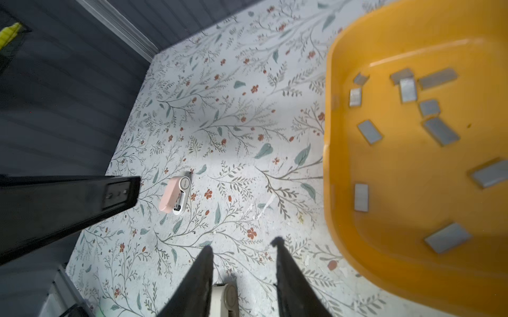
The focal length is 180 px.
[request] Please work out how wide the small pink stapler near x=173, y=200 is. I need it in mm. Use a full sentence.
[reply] Measured across, the small pink stapler near x=173, y=200 comes to 42 millimeters.
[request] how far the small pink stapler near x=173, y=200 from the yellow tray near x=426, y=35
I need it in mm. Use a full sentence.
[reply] The small pink stapler near x=173, y=200 and the yellow tray near x=426, y=35 sit about 395 millimeters from each other.
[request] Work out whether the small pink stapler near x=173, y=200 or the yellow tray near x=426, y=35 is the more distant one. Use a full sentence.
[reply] Seen from the camera, of the small pink stapler near x=173, y=200 and the yellow tray near x=426, y=35 the further one is the small pink stapler.
